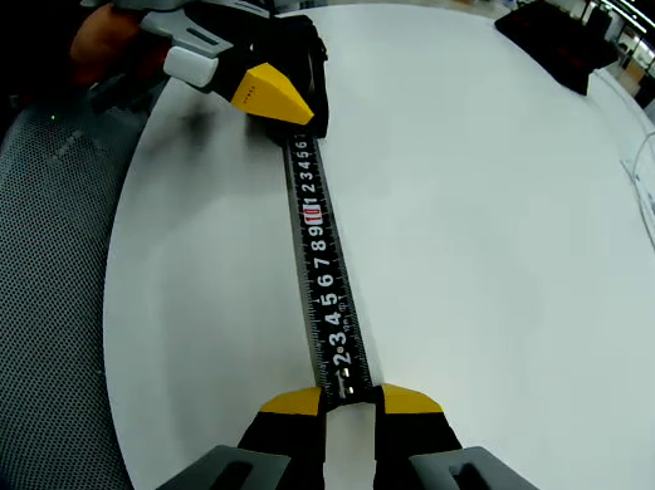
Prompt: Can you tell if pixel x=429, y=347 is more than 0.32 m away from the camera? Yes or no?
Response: No.

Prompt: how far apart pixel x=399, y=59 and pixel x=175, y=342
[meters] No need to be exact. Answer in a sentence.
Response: My estimate is 0.33 m.

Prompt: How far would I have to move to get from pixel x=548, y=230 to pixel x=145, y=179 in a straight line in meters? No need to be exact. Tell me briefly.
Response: ~0.34 m

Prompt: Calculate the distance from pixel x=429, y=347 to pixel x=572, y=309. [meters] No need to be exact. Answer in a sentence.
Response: That's roughly 0.12 m.

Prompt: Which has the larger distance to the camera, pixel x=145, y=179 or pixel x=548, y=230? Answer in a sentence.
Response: Pixel x=145, y=179, it's more distant.

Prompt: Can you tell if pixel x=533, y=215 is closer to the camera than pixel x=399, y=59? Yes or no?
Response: Yes.

